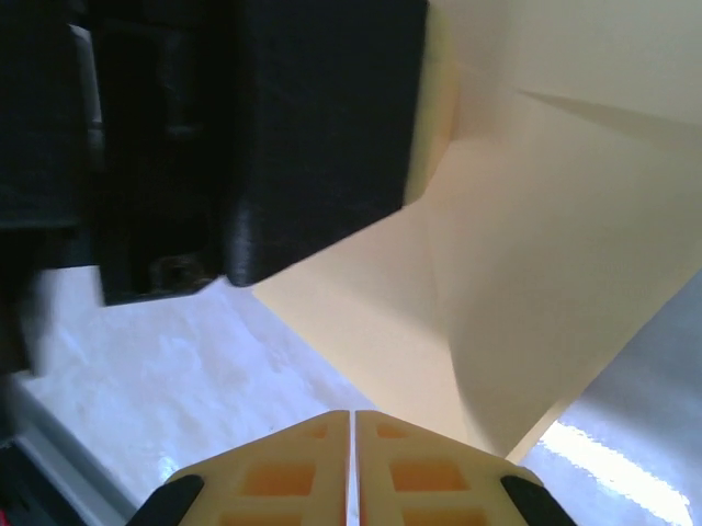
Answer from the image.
**Question:** distance camera pixel x=20, y=453
Report lengths in centimeters. Digits only.
**Answer:** 27.7

**Question:** Judging by depth only, is pixel x=298, y=465 nearer to the viewer than pixel x=589, y=43? (Y/N)
**Answer:** Y.

**Question:** How far does the camera sit from pixel x=477, y=223, in centimeters? Digits only.
**Answer:** 11.7

**Question:** Estimate the distance from the camera to pixel x=302, y=151. Report lengths in centimeters. Digits only.
**Answer:** 6.5

**Question:** How far from the camera would you say pixel x=604, y=184 is, in centimeters? Digits only.
**Answer:** 10.1

**Question:** How far from the camera would you say pixel x=623, y=455 is, in centimeters? Digits only.
**Answer:** 10.9

**Question:** Tell me the distance between pixel x=604, y=184 and pixel x=302, y=151. Report lengths in centimeters. Digits only.
**Answer:** 7.7

